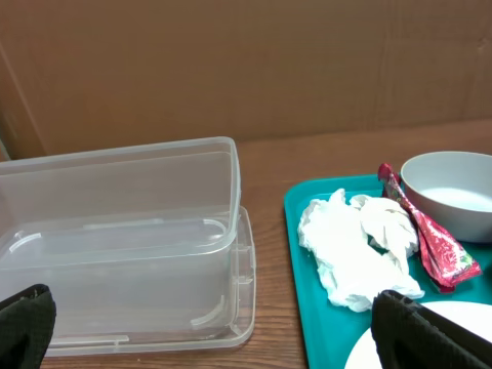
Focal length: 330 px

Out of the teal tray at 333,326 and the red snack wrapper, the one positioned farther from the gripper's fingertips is the red snack wrapper.
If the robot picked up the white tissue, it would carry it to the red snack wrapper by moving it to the right in the frame.
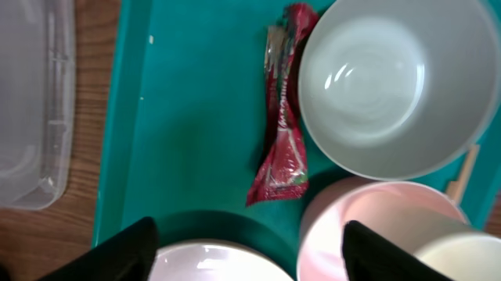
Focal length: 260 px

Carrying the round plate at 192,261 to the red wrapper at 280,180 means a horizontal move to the right in the frame.
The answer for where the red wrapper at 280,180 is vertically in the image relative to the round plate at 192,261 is up.
